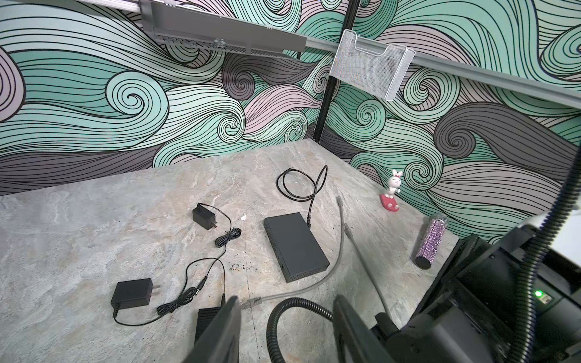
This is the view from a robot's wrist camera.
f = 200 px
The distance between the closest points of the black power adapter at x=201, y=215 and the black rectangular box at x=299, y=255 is 4.6 inches.
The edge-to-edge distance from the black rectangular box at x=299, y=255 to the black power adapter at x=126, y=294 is 9.2 inches.
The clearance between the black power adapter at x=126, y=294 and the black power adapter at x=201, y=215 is 5.8 inches.
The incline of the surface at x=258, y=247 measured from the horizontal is 0 degrees.
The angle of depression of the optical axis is 34 degrees.
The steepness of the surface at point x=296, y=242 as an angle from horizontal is 2 degrees.
